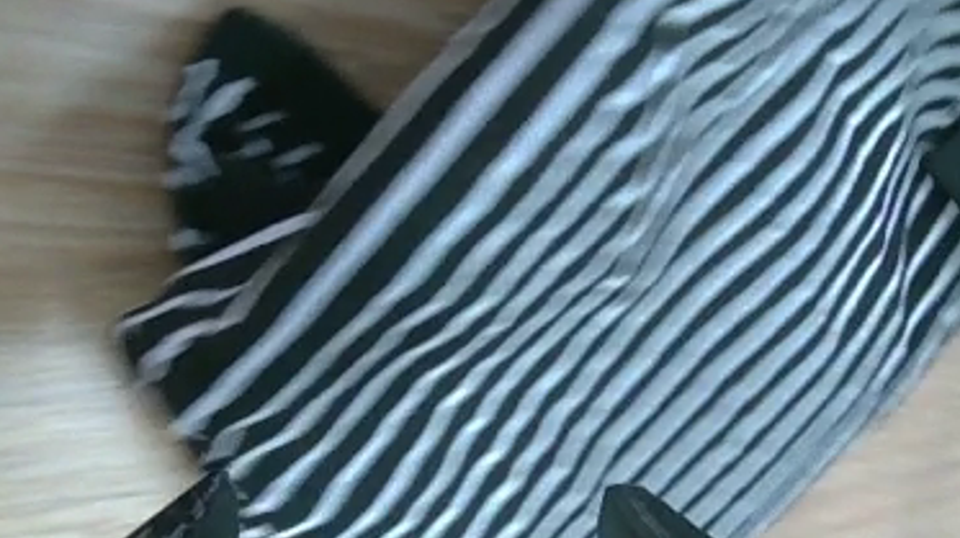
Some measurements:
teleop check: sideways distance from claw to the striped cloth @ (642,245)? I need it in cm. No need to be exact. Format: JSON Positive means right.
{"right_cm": 4}
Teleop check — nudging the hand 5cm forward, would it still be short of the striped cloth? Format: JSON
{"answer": true}
